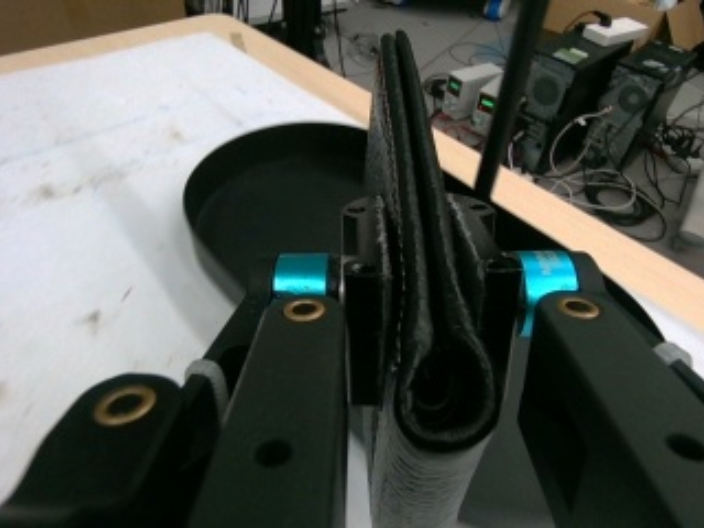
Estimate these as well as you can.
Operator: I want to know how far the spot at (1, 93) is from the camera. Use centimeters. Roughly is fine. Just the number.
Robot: 41
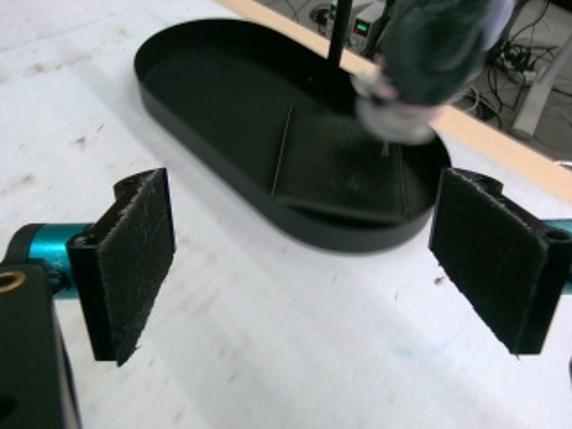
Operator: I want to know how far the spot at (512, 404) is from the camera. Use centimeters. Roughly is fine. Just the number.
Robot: 21
